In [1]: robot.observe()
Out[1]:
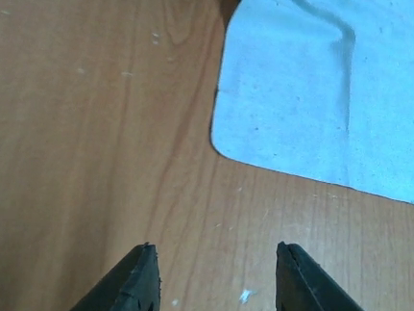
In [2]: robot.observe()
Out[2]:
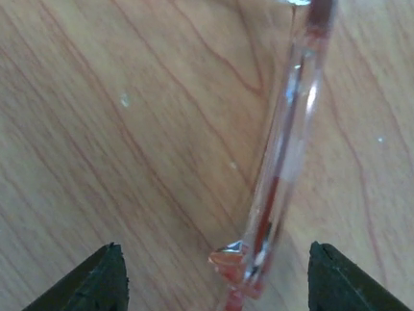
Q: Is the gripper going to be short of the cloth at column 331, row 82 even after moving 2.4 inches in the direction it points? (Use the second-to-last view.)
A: yes
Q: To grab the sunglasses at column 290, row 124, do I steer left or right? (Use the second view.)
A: Easy: right.
